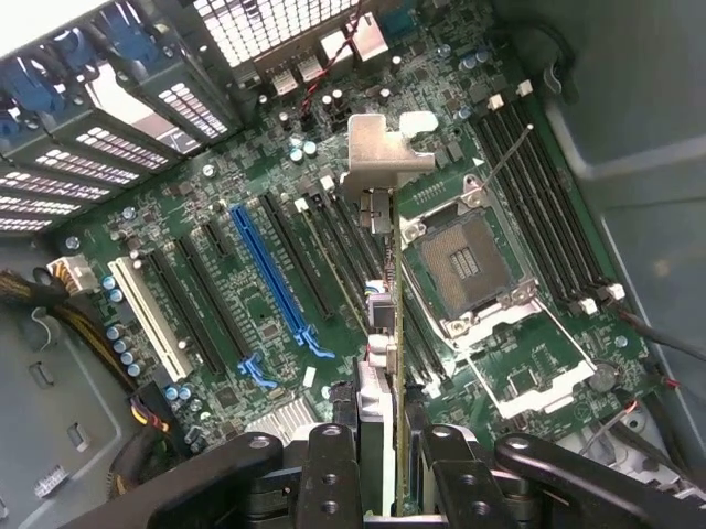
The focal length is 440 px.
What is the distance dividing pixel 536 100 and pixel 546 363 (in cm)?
17.7

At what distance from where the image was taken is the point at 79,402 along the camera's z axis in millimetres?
243

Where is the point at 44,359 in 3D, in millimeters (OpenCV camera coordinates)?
(-168, 49, 235)

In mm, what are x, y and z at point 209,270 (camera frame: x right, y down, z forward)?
(-94, 0, 284)

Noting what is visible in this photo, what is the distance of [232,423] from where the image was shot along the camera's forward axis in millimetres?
292

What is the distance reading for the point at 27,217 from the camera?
238 mm

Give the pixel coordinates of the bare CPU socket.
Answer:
[469, 265]

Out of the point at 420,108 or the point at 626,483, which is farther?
the point at 420,108

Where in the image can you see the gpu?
[381, 330]

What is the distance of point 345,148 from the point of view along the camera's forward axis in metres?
0.280

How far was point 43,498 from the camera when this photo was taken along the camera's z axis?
19.5 centimetres

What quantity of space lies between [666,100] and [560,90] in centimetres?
7.6

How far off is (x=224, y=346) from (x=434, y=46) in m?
0.239

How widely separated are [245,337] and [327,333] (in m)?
0.054

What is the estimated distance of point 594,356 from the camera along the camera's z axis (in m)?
0.298

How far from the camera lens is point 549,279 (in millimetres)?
289

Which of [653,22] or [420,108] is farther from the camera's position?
[420,108]

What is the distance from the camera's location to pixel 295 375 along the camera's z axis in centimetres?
29.1

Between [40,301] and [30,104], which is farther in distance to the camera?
[40,301]
